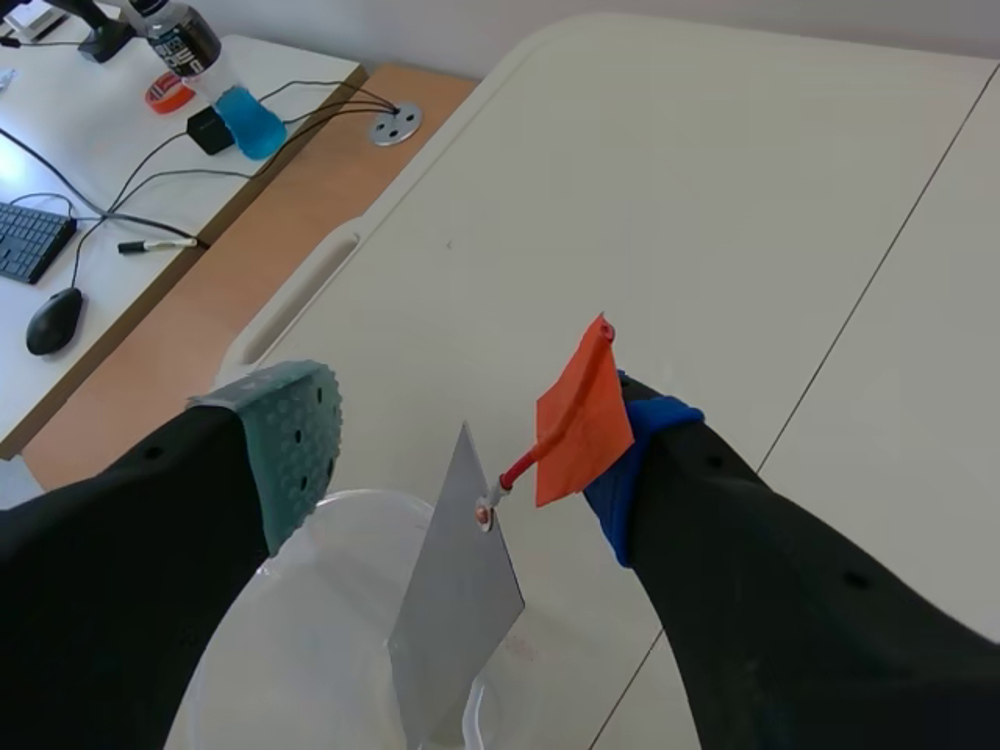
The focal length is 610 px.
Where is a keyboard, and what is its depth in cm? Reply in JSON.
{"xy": [28, 239], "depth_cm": 90.0}
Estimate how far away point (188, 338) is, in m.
0.718
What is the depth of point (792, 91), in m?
0.330
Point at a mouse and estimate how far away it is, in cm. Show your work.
Location: (55, 316)
Opposite edges: (28, 350), (81, 297)
Size in the image = √((81 − 28)² + (350 − 297)²) = 75 px
Actual size ≈ 9.0 cm
Depth = focal length × actual size / size in the image = 610 × 9.0 / 75 = 73.2 cm
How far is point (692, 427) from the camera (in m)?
0.081
